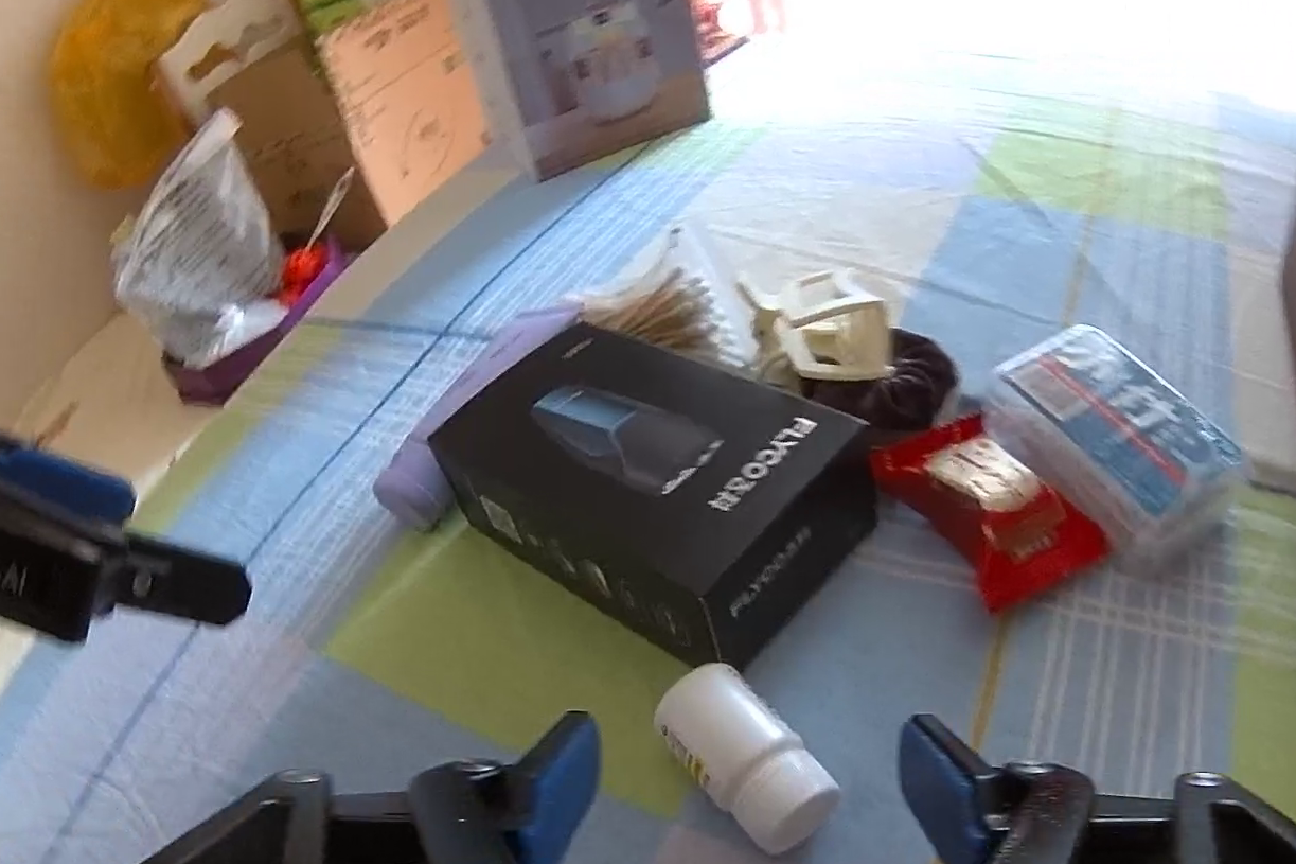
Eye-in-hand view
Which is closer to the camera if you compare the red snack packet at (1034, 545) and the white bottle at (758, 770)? The white bottle is nearer the lens.
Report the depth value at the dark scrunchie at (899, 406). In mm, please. It's 261 millimeters away.
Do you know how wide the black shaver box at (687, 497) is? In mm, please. That'd be about 85 millimeters.
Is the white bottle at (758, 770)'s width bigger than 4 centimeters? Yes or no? No.
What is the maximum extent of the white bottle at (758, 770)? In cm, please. Best guess, 5.2 centimeters.
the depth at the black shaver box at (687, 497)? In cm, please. Roughly 22.1 centimeters.
